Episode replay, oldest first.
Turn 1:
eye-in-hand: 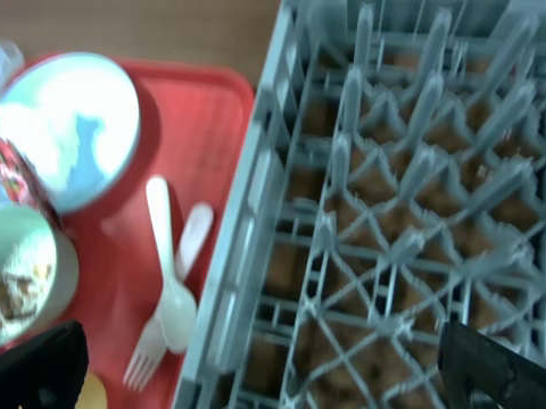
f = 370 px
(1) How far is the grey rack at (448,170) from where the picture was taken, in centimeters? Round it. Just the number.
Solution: 29
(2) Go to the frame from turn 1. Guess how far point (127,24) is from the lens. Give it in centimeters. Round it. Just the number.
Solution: 43
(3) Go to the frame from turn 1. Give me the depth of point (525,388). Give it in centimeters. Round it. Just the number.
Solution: 7
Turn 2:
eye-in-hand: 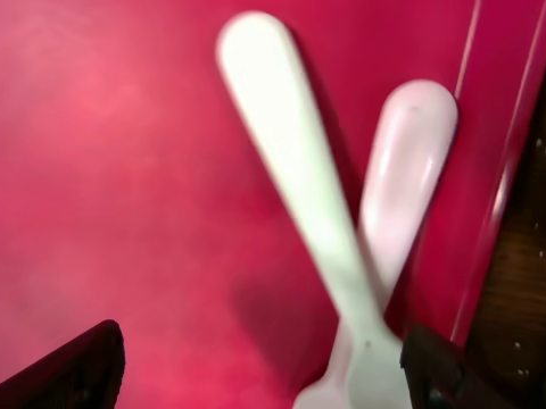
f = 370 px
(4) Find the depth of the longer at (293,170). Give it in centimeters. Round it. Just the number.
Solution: 11
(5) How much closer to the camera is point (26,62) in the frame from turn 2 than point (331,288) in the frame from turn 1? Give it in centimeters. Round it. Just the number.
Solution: 17
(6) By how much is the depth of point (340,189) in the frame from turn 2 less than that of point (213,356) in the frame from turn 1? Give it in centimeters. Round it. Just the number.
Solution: 12
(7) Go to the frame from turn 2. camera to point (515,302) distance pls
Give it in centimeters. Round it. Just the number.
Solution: 13
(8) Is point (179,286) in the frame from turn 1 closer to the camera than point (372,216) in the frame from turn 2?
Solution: No
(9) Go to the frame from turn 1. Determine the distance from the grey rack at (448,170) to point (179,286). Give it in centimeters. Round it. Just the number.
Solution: 23
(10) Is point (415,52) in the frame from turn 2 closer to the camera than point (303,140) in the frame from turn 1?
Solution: Yes
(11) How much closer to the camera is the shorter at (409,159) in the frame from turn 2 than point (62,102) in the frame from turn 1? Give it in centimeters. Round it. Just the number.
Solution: 28
